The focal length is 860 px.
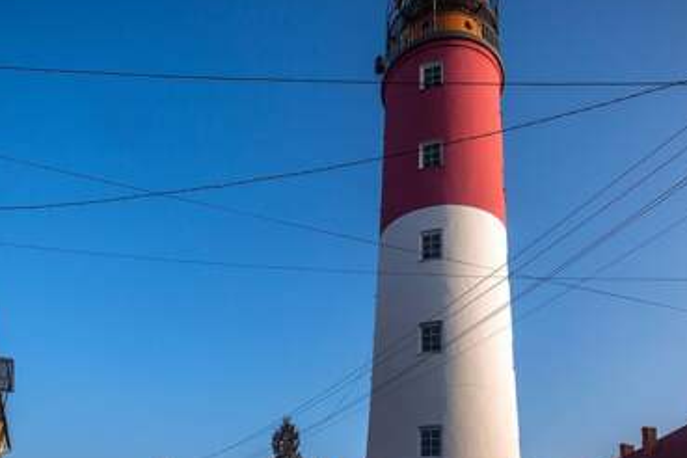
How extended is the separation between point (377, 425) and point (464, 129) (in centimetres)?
992

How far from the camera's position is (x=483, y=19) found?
30643mm

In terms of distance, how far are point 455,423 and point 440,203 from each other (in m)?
6.94

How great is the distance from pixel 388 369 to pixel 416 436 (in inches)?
93.9

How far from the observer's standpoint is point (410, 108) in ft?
95.6

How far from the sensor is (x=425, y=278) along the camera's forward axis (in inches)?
1056

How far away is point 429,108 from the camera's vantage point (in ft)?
93.9

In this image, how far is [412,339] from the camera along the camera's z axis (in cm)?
2639

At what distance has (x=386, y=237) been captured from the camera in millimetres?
28708

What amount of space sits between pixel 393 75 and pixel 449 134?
13.2 feet

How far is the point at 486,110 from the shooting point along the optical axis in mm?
28915

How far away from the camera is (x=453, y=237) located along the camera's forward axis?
2691 centimetres

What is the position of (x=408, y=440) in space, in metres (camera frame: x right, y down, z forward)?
(1.97, 6.34, 25.42)

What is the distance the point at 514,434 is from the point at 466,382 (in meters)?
2.38

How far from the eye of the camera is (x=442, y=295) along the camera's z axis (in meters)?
26.4

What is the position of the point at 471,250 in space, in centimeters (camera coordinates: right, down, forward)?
(406, 67, 2682)

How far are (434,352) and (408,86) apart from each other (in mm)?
9448

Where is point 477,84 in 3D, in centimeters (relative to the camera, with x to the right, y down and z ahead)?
(454, -485, 2899)
